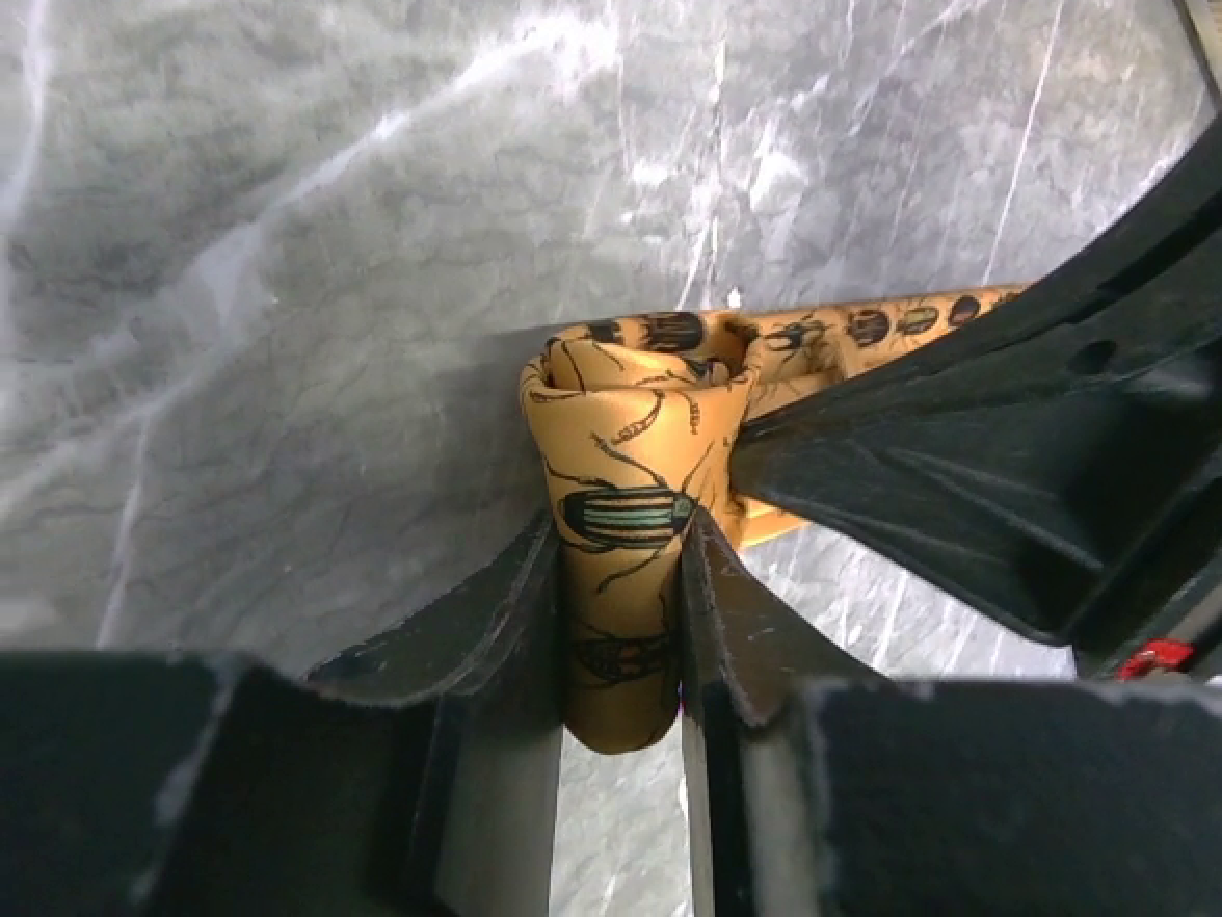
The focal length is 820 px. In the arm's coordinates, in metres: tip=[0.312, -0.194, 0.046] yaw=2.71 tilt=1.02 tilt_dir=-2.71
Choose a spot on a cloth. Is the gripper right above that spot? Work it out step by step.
Cloth: pixel (639, 402)
Spot straight below the gripper: (521, 487)
Gap right in the image ~ -0.019 m (measured parallel to the ground, though from here the point appears right of the landing spot)
Gap up in the image ~ 0.027 m
Image right, in the arm's axes = (cos(yaw), sin(yaw)) = (cos(2.71), sin(2.71)) = (-0.908, 0.418)
Image up, in the arm's axes = (-sin(yaw), cos(yaw)) = (-0.418, -0.908)
Move = gap right * image right + gap up * image up = -0.019 * (-0.908, 0.418) + 0.027 * (-0.418, -0.908) = (0.006, -0.032) m
Target = tip + move = (0.312, -0.194) + (0.006, -0.032) = (0.318, -0.226) m
Distance to move = sqrt(0.006**2 + (-0.032)**2) = 0.033 m
Lined up (within 0.02 m)? 0.033 >= 0.02, so no
